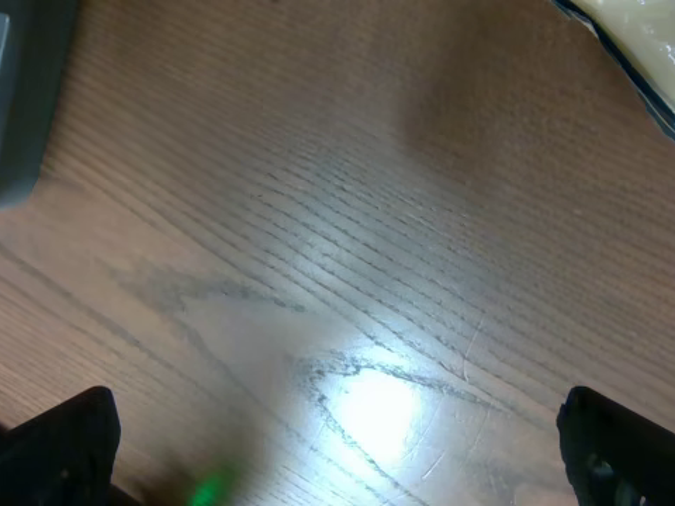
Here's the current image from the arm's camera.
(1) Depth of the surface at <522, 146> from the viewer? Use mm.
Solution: 188 mm
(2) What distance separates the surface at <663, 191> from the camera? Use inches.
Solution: 7.1 in
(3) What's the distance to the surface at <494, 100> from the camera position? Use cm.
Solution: 18.6 cm
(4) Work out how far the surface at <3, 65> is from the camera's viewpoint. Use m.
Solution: 0.190 m
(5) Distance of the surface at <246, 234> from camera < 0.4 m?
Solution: Yes
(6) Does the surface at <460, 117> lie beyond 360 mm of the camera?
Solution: No
